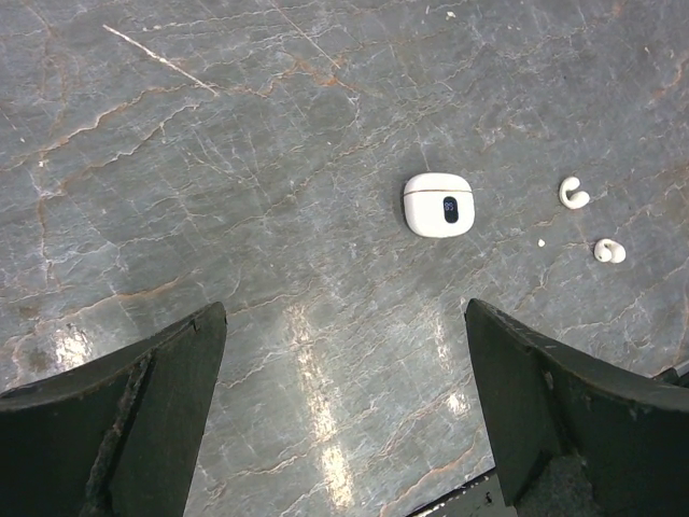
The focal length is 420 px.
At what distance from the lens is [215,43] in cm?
26.0

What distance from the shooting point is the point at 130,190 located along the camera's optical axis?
0.231 meters

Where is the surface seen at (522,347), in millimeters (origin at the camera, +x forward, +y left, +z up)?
(104, -43, -22)

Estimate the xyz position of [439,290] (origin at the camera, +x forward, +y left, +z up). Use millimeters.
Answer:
(307, -65, -22)

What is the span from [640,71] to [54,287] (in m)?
0.558

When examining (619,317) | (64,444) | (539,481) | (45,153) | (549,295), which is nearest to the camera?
(64,444)

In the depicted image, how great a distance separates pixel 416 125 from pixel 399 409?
0.670ft

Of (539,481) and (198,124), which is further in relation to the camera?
(198,124)

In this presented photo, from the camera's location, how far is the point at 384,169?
299 millimetres

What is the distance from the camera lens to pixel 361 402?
0.271 m

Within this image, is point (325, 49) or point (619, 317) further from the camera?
point (619, 317)

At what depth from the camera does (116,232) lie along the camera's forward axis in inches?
8.89

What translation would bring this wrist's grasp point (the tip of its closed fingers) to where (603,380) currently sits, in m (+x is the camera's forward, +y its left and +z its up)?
(-0.066, -0.052, -0.005)

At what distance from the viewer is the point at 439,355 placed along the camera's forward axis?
30.0cm

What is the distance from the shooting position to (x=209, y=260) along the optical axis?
24.4 cm

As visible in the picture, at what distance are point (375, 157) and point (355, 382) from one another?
15.4cm

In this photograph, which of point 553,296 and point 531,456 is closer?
point 531,456

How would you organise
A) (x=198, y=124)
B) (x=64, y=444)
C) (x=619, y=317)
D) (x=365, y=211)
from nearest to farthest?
(x=64, y=444)
(x=198, y=124)
(x=365, y=211)
(x=619, y=317)

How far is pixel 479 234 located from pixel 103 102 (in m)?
0.264

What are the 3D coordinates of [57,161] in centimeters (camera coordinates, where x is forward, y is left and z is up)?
(21.8, 15.3, 5.2)

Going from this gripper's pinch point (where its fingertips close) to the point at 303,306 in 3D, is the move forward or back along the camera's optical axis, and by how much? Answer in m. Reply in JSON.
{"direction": "forward", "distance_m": 0.114}

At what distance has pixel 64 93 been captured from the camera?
223 mm

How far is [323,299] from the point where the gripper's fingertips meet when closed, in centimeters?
12.1

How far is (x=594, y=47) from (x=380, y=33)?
25.0 centimetres

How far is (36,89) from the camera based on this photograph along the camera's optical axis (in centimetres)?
21.8

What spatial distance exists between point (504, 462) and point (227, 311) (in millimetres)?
175

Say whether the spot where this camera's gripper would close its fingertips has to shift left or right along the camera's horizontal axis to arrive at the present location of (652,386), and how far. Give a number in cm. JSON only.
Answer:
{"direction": "right", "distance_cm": 6.3}
